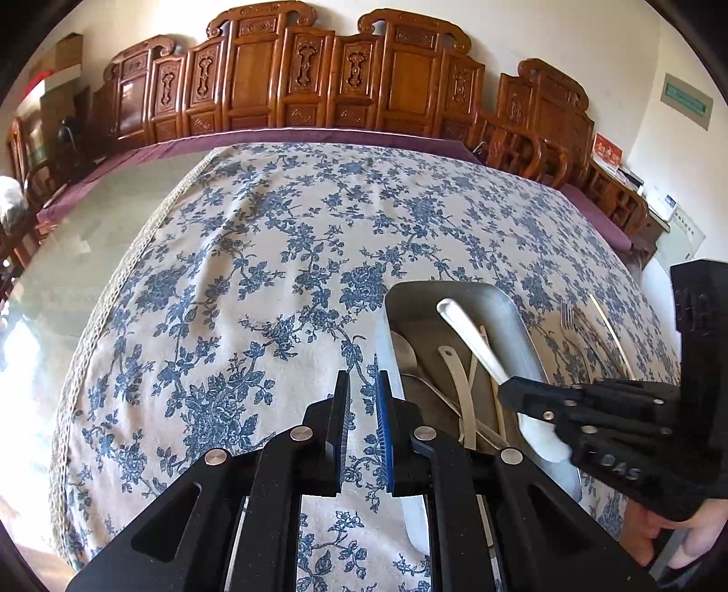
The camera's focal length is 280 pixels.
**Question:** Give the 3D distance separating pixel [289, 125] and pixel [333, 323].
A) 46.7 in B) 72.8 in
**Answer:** A

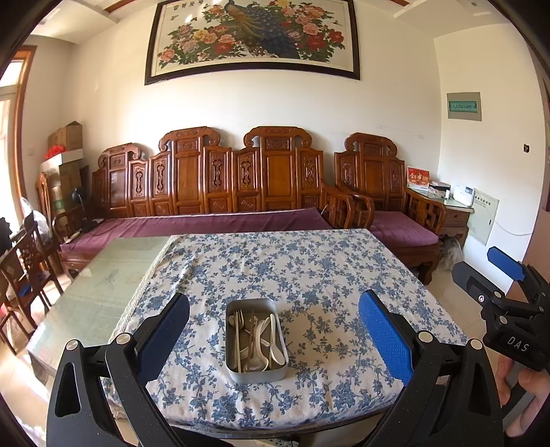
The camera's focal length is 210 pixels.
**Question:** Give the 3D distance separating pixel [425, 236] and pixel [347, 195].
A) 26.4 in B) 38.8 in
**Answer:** A

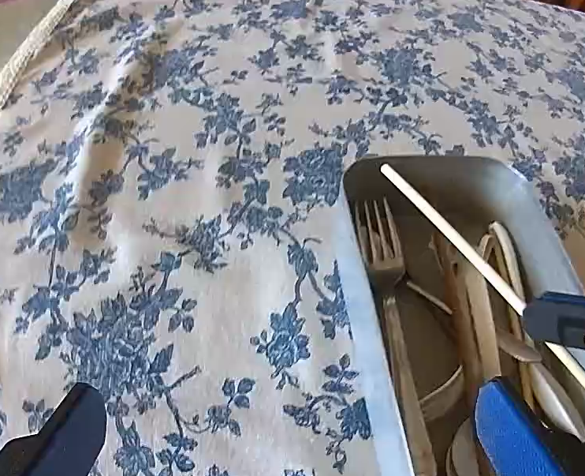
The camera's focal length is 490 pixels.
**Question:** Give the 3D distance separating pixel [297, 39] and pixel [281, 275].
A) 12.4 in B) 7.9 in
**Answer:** A

